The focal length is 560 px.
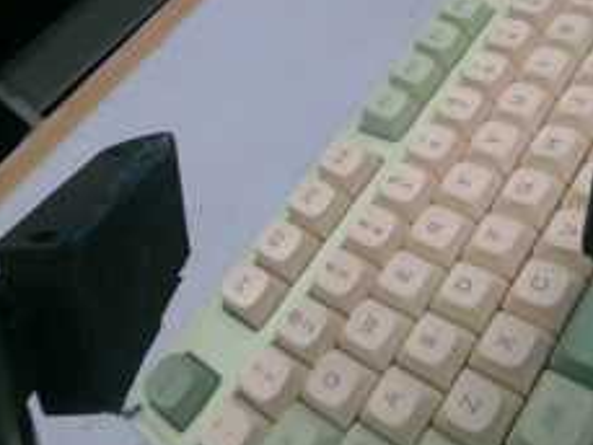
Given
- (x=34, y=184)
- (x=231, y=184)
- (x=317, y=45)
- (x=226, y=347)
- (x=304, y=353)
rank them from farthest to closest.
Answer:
(x=34, y=184)
(x=317, y=45)
(x=231, y=184)
(x=226, y=347)
(x=304, y=353)

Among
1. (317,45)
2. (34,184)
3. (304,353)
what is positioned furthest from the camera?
(34,184)

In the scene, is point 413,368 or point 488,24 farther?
point 488,24

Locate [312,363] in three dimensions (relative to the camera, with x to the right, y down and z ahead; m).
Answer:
(0.005, 0.042, 0.170)

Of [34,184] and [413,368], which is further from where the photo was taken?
[34,184]

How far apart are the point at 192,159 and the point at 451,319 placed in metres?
0.20

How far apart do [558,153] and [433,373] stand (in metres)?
0.08

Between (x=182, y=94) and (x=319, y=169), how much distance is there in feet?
0.63

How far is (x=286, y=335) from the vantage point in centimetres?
17.3

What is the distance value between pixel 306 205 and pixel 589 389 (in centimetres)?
10.5

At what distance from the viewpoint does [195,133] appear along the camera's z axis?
1.089ft

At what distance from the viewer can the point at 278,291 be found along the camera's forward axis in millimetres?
189

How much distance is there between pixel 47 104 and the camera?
5.265 ft

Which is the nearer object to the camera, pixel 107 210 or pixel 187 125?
pixel 107 210

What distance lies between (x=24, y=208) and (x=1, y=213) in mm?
22

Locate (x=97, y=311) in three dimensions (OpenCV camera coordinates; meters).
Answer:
(-0.026, 0.012, 0.078)

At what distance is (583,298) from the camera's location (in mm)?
143

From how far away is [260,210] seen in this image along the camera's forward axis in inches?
10.50

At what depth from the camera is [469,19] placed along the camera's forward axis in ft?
0.71

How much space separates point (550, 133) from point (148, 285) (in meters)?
0.14

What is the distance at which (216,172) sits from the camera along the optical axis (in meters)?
0.30

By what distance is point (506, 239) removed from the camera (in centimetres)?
16.0

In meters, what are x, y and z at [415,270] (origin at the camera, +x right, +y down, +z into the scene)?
(0.037, 0.015, 0.169)
